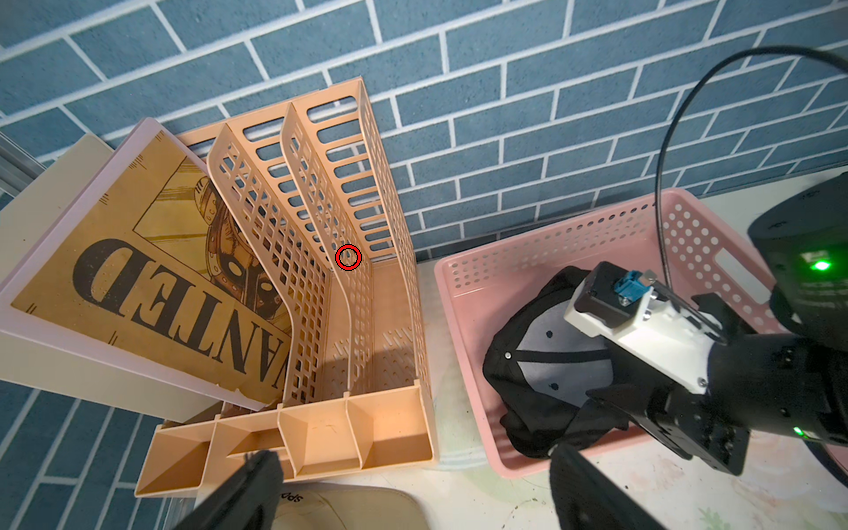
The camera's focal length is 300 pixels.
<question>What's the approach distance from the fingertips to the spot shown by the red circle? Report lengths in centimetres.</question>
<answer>32.6 cm</answer>
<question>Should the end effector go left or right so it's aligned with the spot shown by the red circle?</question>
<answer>Left</answer>
